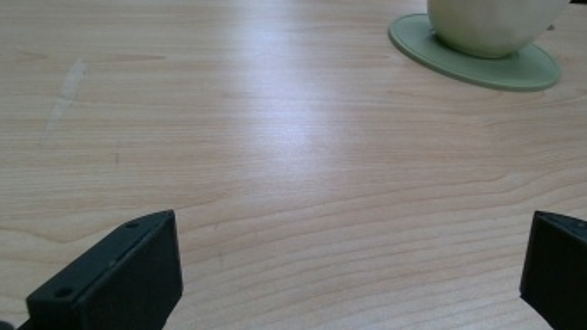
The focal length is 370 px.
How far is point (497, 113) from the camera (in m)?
0.265
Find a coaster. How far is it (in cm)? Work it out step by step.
Location: (526, 72)
Edges: (390, 32), (557, 79)
Size in the image = √((557 − 390)² + (79 − 32)²) = 173 px
Actual size ≈ 15.0 cm
Distance = focal length × actual size ÷ size in the image = 370 × 15.0 ÷ 173 = 32.1 cm
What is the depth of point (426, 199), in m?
0.189
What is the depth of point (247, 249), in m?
0.152
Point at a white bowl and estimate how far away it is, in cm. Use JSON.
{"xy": [484, 28], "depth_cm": 29.3}
